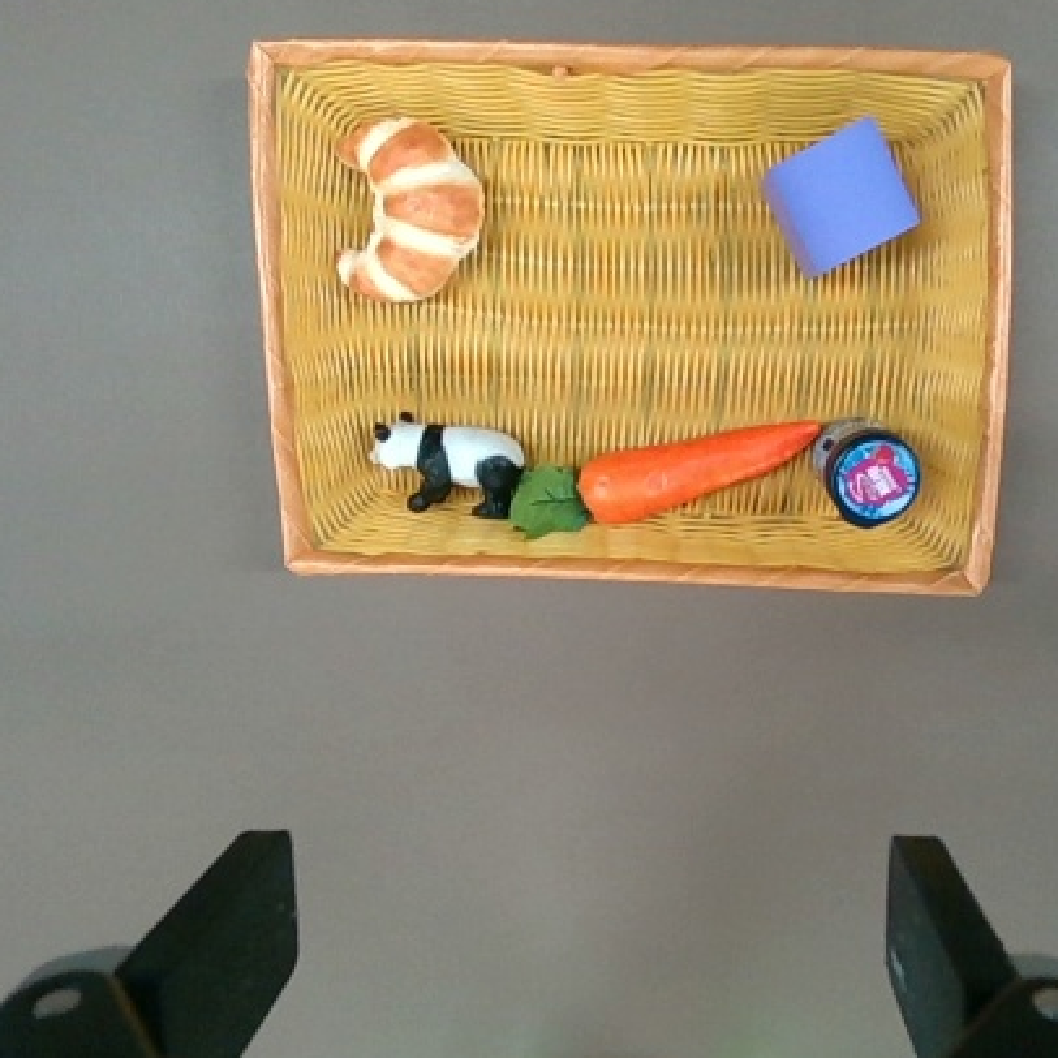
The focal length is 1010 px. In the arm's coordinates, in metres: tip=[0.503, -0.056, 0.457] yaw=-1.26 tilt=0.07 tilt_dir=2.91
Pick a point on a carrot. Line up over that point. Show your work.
Carrot: pixel (637, 483)
Going straight down, the gripper lands at: (662, 513)
Error right in the picture ≈ -0.014 m
Error up in the picture ≈ 0.018 m
Picture right, in the arm's axes = (cos(yaw), sin(yaw)) = (cos(-1.26), sin(-1.26)) = (0.306, -0.952)
Picture up, in the arm's axes = (-sin(yaw), cos(yaw)) = (0.952, 0.306)
Move = error right × picture right + error up × picture up = -0.014 × (0.306, -0.952) + 0.018 × (0.952, 0.306) = (0.013, 0.019) m
Goal = tip + move = (0.503, -0.056) + (0.013, 0.019) = (0.516, -0.037) m
Distance to move = √(0.013² + 0.019²) = 0.023 m
Lined up before the move (within 0.02 m)? 0.023 ≥ 0.02, so no
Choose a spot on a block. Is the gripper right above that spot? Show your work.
Block: pixel (840, 201)
Going straight down, the gripper lands at: (662, 513)
Error right in the picture ≈ 0.097 m
Error up in the picture ≈ 0.166 m
Picture right, in the arm's axes = (cos(yaw), sin(yaw)) = (cos(-1.26), sin(-1.26)) = (0.306, -0.952)
Picture up, in the arm's axes = (-sin(yaw), cos(yaw)) = (0.952, 0.306)
Move = error right × picture right + error up × picture up = 0.097 × (0.306, -0.952) + 0.166 × (0.952, 0.306) = (0.188, -0.042) m
Goal = tip + move = (0.503, -0.056) + (0.188, -0.042) = (0.691, -0.098) m
Distance to move = √(0.188² + (-0.042)²) = 0.193 m
Lined up (within 0.02 m)? 0.193 ≥ 0.02, so no
